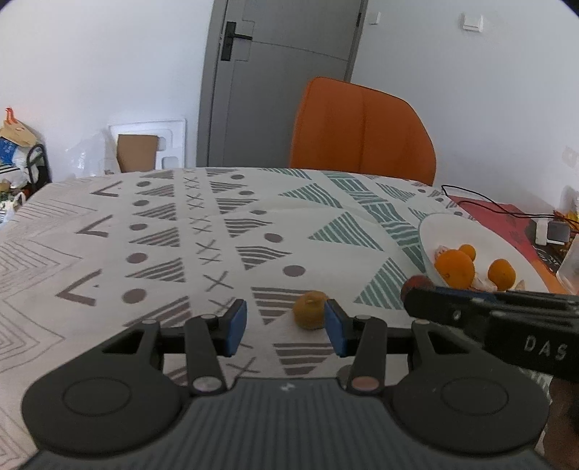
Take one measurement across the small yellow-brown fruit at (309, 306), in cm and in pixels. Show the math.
Actual span ≈ 2.7 cm
Opposite edges: (305, 329), (313, 290)
Span in pixels = √((313 - 305)² + (329 - 290)²) = 40 px
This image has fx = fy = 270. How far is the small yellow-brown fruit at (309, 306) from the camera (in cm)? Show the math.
Depth = focal length × actual span / span in pixels = 270 × 2.7 / 40 = 18.2 cm
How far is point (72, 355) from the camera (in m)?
0.12
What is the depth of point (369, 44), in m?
1.21
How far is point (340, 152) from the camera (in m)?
0.65
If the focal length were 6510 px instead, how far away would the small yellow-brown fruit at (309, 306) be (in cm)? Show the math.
Depth = focal length × actual span / span in pixels = 6510 × 2.7 / 40 = 439.4 cm
